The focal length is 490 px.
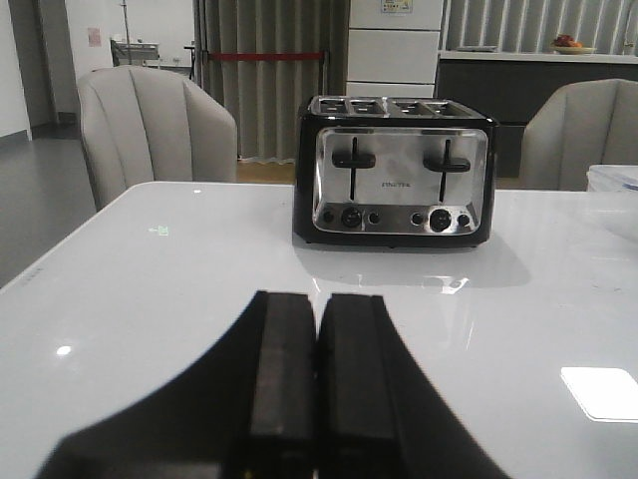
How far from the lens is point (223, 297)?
0.52 meters

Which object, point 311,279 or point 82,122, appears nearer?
point 311,279

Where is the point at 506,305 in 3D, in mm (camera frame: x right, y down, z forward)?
(199, 94, 523)

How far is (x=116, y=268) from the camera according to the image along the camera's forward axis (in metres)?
0.58

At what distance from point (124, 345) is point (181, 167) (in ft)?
4.01

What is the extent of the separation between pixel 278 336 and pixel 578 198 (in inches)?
36.17

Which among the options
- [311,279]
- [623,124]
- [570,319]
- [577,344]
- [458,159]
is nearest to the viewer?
[577,344]

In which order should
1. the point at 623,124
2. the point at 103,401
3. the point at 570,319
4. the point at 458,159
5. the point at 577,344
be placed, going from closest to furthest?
the point at 103,401 → the point at 577,344 → the point at 570,319 → the point at 458,159 → the point at 623,124

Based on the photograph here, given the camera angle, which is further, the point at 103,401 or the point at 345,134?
the point at 345,134

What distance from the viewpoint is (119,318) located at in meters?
0.48

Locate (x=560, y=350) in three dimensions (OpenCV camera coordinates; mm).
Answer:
(219, 121, 449)

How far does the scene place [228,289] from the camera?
539 millimetres

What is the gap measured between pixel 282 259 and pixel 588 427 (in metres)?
0.37

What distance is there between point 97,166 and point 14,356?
3.485 feet

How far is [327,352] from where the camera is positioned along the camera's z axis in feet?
0.30

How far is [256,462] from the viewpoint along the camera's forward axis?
7.0 cm

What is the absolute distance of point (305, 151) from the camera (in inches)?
24.00

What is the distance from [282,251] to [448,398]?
311 millimetres

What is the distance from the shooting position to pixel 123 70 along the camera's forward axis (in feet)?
4.89

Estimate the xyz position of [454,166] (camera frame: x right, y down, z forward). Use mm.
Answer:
(164, -63, 600)

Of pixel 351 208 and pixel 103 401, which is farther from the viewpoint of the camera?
pixel 351 208

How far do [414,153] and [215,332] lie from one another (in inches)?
12.54

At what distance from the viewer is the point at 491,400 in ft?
1.26
